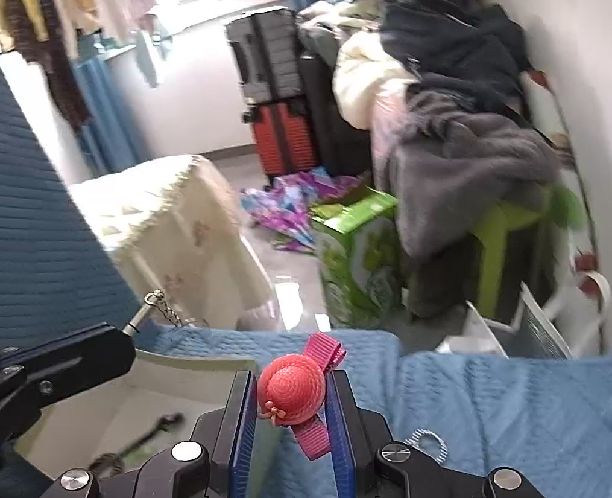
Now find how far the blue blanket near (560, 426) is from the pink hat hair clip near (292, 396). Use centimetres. 35.0 cm
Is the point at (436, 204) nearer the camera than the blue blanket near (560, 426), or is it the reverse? the blue blanket near (560, 426)
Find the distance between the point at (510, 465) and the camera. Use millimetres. 270 mm
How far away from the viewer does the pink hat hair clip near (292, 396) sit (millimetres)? 111 mm
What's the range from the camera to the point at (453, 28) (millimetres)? 747 mm
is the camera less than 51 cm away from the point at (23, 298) yes
